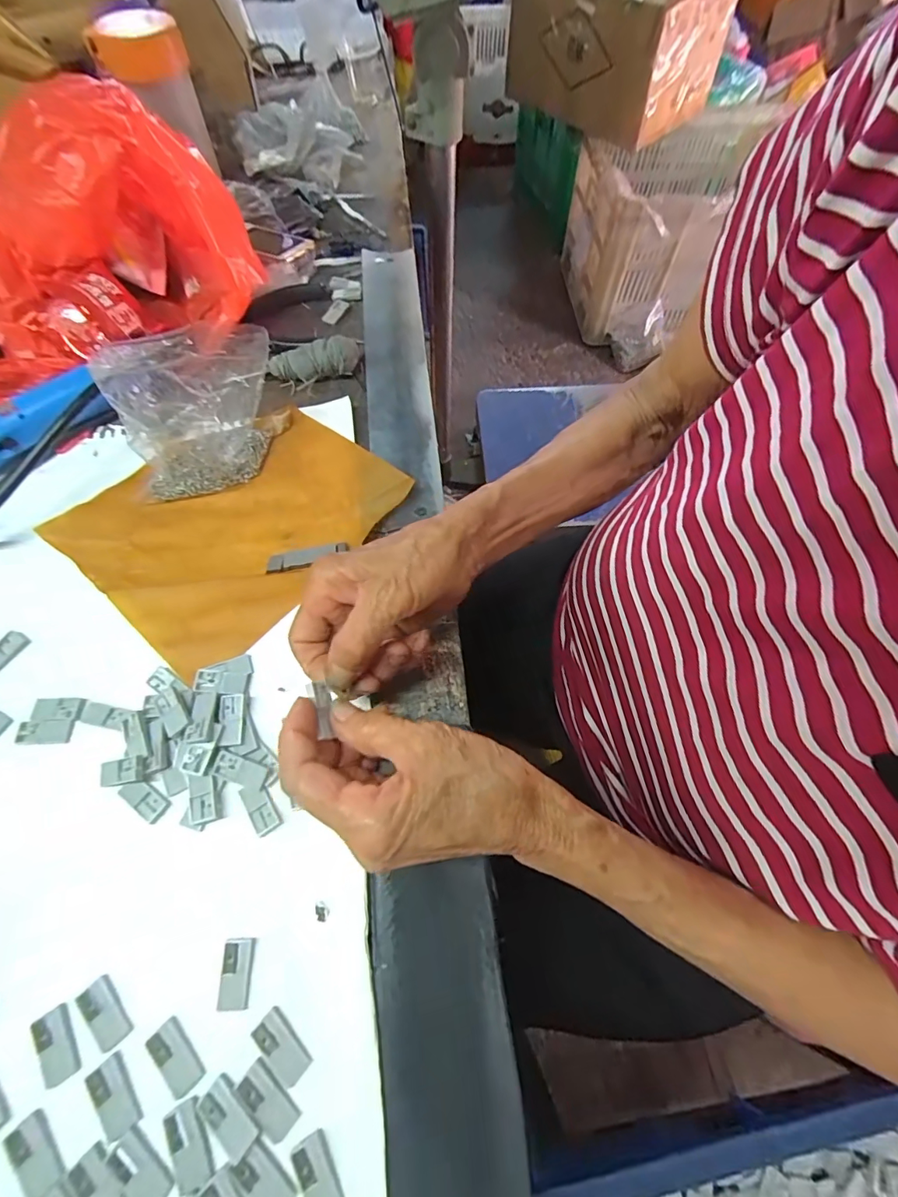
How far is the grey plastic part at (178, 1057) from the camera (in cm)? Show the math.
Edge pixels: (158, 1029), (192, 1089)
Actual size ~ 3.1 cm
Size in pixels = sqrt((192 - 158)**2 + (1089 - 1029)**2) = 69 px
Focal length ~ 480 px
Distance = focal length * actual size / size in pixels = 480 * 3.1 / 69 = 21.6 cm
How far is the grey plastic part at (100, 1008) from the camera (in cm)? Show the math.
Edge pixels: (90, 985), (121, 1042)
Actual size ~ 3.0 cm
Size in pixels = sqrt((121 - 90)**2 + (1042 - 985)**2) = 65 px
Distance = focal length * actual size / size in pixels = 480 * 3.0 / 65 = 22.2 cm
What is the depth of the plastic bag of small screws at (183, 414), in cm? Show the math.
Edge pixels: (88, 367), (267, 367)
Actual size ~ 12.1 cm
Size in pixels = 267 - 88 = 179 px
Distance = focal length * actual size / size in pixels = 480 * 12.1 / 179 = 32.4 cm
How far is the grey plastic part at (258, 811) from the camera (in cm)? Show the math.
Edge pixels: (245, 788), (267, 835)
Actual size ~ 2.8 cm
Size in pixels = sqrt((267 - 245)**2 + (835 - 788)**2) = 52 px
Distance = focal length * actual size / size in pixels = 480 * 2.8 / 52 = 25.8 cm
